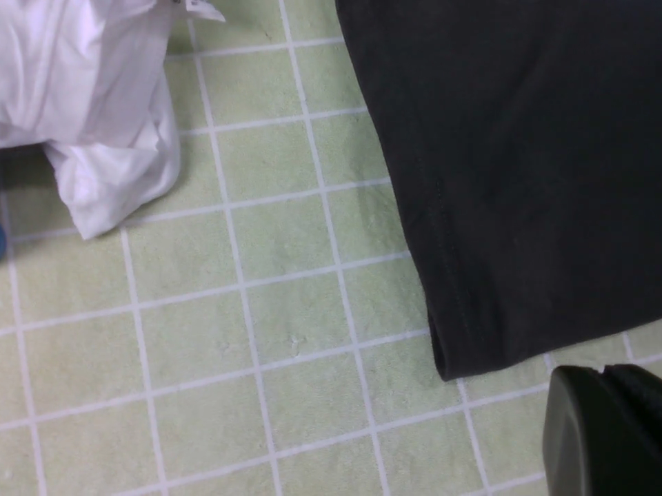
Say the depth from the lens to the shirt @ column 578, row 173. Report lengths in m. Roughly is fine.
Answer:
0.32 m
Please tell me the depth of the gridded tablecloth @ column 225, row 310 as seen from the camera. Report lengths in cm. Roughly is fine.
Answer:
29 cm
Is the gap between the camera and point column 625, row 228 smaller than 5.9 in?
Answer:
nope
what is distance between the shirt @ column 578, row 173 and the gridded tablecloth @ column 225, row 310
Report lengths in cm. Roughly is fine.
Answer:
19 cm
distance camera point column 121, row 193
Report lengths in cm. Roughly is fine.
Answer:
28 cm
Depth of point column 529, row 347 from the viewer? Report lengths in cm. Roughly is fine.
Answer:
31 cm
